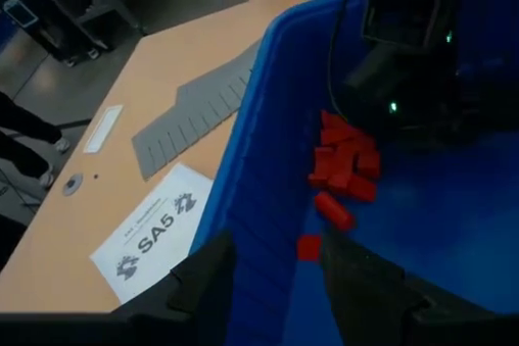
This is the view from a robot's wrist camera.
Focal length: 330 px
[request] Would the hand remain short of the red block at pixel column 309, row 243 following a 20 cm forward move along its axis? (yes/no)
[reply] Yes
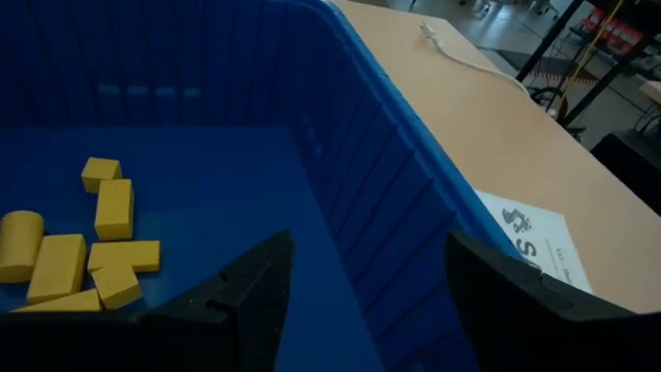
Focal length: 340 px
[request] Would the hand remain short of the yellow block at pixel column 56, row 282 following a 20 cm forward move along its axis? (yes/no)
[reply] No
